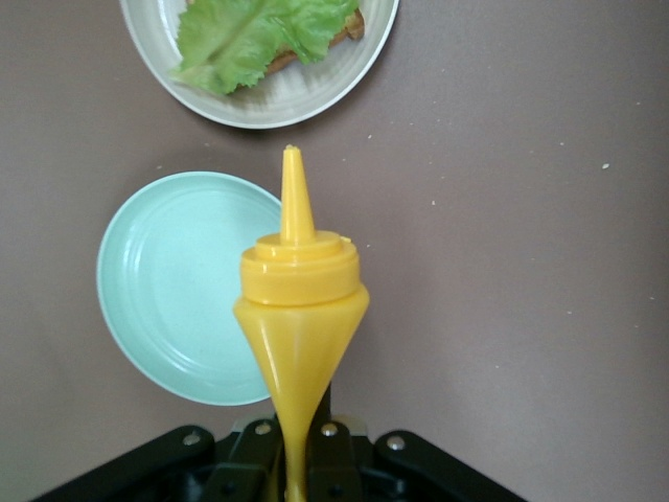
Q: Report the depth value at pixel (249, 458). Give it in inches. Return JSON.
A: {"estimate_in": 4}
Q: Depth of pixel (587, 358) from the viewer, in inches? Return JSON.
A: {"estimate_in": 13}
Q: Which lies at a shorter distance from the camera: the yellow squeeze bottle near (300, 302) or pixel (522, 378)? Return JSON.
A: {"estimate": "yellow squeeze bottle near (300, 302)"}
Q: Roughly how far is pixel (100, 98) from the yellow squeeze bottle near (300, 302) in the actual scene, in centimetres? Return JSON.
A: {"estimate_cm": 32}
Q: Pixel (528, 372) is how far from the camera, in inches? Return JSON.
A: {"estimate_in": 13}
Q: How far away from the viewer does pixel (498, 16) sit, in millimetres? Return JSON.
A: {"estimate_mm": 282}
